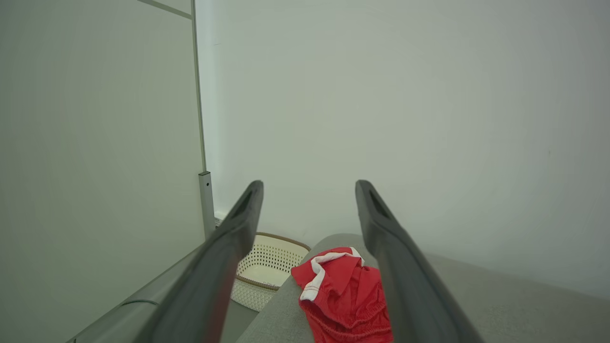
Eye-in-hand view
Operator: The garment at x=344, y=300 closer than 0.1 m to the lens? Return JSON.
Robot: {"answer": false}
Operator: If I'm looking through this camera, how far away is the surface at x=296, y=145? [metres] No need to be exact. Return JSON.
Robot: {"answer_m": 0.74}
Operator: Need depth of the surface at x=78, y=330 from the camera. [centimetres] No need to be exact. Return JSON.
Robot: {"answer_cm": 54}
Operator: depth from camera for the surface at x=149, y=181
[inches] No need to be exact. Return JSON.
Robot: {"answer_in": 26}
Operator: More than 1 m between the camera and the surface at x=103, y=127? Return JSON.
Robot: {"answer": false}
